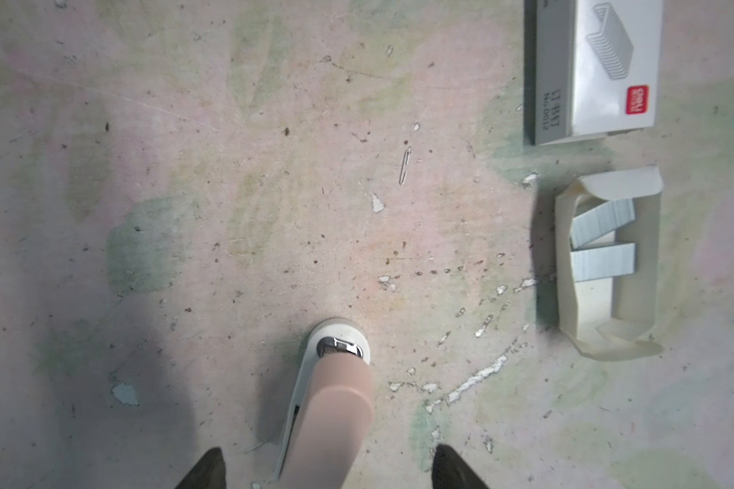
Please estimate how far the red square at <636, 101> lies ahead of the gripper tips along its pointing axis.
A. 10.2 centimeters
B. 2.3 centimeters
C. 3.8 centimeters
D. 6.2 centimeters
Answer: D.
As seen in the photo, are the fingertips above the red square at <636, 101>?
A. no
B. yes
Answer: A.
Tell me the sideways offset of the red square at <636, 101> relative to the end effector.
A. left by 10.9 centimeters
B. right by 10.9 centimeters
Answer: B.
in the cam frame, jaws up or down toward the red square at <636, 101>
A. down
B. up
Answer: B.
